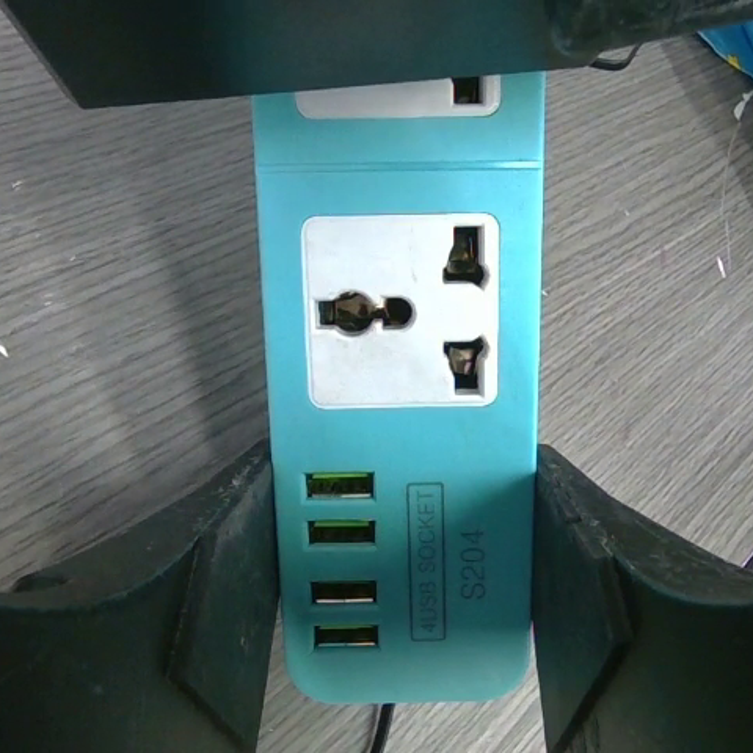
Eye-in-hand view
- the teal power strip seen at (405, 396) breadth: 48 mm.
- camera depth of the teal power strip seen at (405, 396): 122 mm.
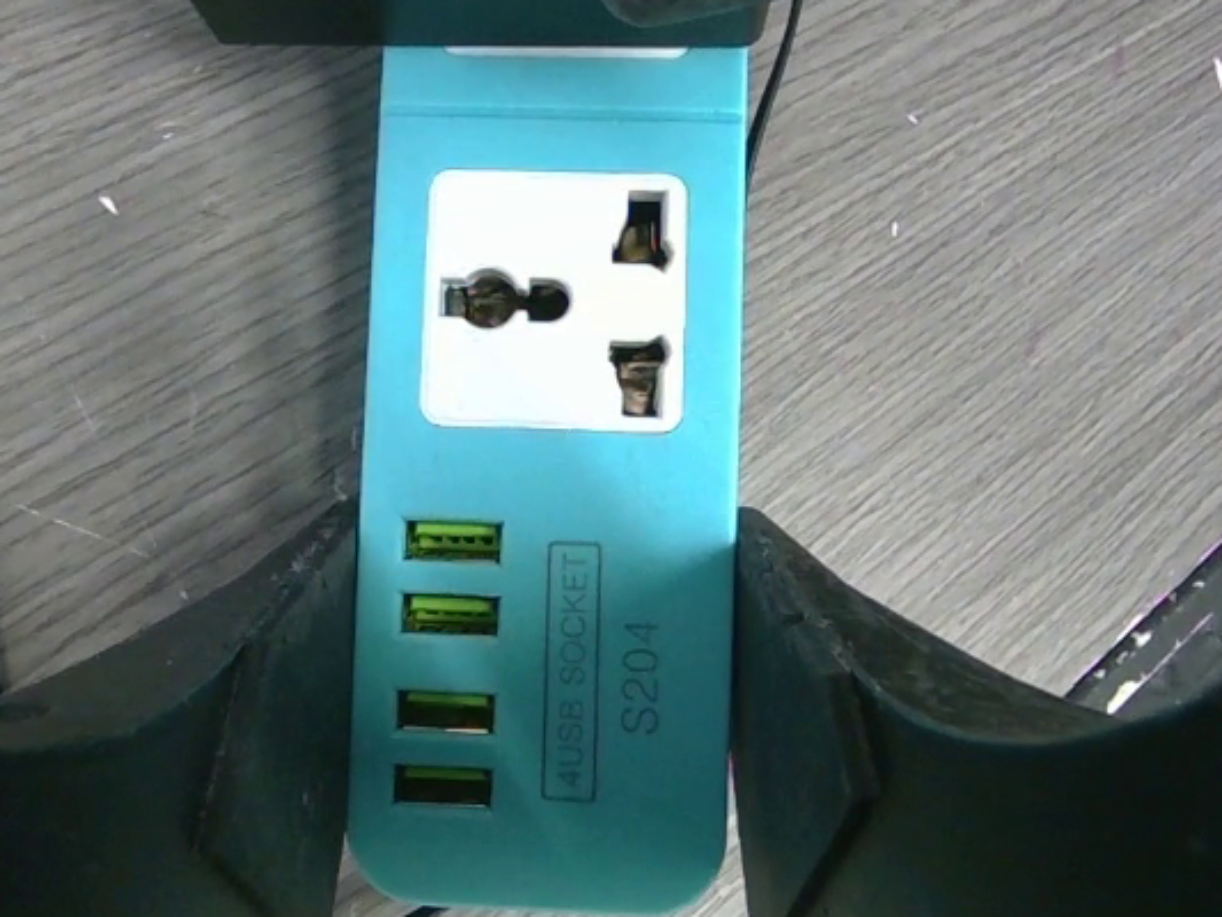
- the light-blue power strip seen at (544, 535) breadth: 48 mm.
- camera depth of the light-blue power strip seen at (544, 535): 125 mm.
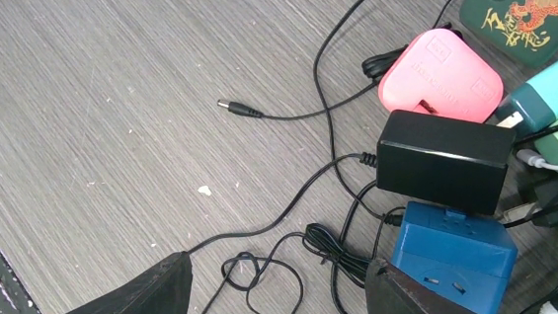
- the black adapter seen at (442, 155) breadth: 68 mm.
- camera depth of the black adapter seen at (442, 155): 228 mm.
